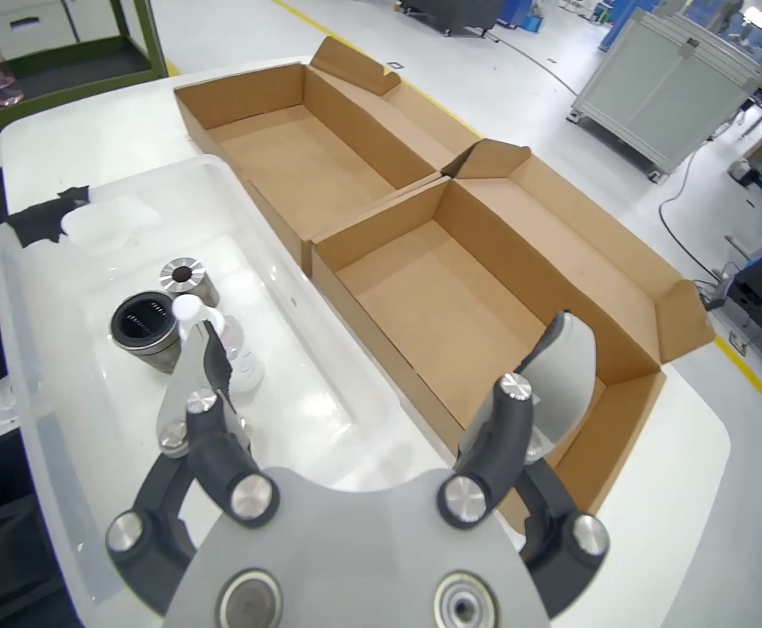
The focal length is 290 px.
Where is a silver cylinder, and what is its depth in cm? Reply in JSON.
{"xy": [144, 326], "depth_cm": 24.2}
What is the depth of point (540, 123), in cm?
210.6
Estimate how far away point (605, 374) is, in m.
0.315
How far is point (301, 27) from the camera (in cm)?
226.9
